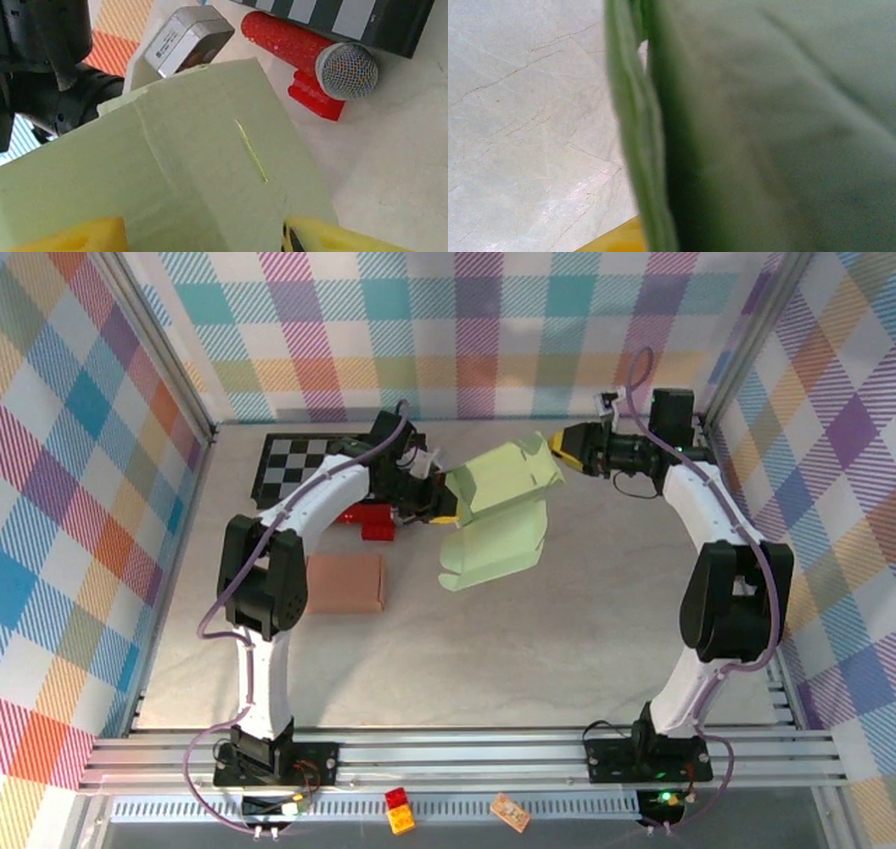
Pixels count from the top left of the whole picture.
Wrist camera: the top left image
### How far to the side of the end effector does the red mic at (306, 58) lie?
4.0 inches right.

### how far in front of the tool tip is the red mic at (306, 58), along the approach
13.4 inches.

